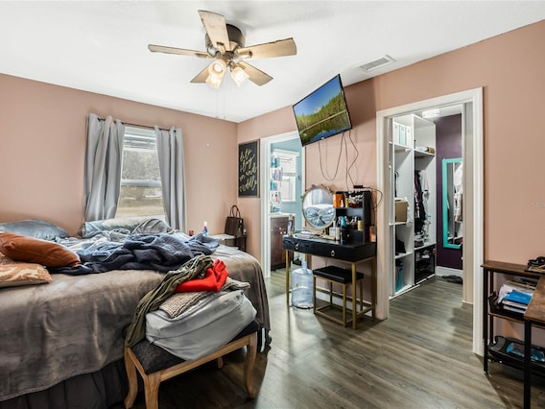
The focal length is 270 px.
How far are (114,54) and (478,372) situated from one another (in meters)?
3.85

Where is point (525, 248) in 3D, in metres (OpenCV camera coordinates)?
(1.84, 0.32, 2.10)

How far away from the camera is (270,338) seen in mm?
2316

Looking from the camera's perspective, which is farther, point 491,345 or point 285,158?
point 285,158

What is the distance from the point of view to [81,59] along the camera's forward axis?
246 cm

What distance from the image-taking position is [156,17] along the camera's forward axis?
1917 millimetres

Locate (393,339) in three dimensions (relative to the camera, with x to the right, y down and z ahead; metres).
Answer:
(1.07, 1.19, 2.49)

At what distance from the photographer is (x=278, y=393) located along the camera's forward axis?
1757mm

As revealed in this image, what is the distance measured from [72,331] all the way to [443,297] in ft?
12.6

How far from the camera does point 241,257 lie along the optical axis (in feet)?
7.58

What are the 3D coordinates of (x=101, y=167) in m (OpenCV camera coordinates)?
(-2.10, -0.45, 3.25)

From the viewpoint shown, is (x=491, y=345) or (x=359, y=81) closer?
(x=491, y=345)

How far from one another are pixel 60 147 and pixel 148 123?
109 cm

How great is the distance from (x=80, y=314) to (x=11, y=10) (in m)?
2.11

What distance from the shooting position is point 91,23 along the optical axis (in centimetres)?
197

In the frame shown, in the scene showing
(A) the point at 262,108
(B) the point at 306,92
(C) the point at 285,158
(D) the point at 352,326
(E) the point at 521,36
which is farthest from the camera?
(C) the point at 285,158

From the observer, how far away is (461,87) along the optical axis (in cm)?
237

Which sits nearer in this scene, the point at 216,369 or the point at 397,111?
the point at 216,369

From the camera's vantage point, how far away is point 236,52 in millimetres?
2036

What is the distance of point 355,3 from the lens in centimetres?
184

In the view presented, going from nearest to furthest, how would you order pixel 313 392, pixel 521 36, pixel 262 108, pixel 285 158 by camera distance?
pixel 313 392 < pixel 521 36 < pixel 262 108 < pixel 285 158

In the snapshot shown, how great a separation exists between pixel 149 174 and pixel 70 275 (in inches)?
91.9

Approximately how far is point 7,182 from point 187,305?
276cm
